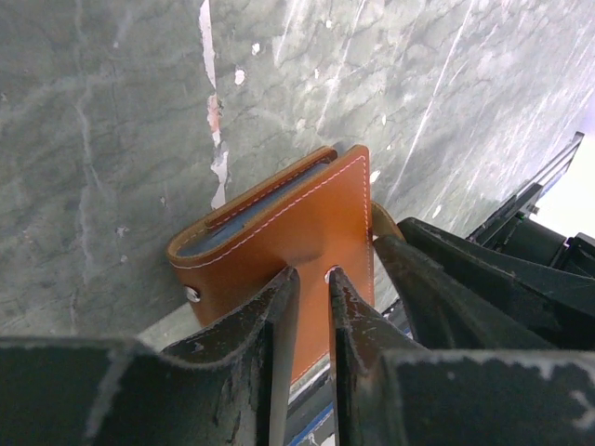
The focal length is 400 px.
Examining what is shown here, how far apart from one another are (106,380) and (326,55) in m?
0.121

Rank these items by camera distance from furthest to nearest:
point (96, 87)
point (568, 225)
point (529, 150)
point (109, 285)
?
point (568, 225) > point (529, 150) > point (109, 285) > point (96, 87)

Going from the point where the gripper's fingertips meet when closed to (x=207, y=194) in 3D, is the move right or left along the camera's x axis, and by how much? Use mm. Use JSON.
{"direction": "left", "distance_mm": 32}

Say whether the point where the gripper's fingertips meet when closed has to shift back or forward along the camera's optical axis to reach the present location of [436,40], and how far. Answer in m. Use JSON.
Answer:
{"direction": "forward", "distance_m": 0.023}

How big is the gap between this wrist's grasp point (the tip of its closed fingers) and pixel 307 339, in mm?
45

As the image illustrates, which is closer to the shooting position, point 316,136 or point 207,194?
point 207,194

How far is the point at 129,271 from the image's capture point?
11.8 centimetres

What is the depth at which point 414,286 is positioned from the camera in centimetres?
15.4

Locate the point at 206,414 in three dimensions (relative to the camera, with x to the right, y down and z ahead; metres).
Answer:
(-0.012, 0.025, 0.054)

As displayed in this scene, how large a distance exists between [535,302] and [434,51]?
0.378 ft

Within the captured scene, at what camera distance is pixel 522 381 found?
31 mm

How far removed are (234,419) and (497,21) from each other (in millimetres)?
231

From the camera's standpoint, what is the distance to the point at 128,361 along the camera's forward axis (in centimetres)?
3.6

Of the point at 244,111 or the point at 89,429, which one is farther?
the point at 244,111

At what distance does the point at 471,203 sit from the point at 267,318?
0.947ft

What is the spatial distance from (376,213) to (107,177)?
0.112 metres

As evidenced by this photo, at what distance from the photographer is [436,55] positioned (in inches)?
7.00

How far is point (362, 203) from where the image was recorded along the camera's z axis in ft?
0.538

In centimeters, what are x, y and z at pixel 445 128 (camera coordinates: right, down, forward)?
(8.4, -5.4, 22.2)

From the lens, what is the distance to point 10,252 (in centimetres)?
9.3

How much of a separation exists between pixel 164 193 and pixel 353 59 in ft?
0.263

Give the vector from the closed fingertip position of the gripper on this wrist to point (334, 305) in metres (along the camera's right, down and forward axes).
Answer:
(0.004, 0.003, -0.045)

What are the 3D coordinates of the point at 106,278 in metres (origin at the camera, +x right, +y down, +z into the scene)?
(-0.052, 0.015, 0.113)

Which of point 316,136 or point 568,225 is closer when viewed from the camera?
point 316,136

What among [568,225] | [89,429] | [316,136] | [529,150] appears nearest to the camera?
[89,429]

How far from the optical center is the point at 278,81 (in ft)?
0.400

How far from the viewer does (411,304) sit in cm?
16.2
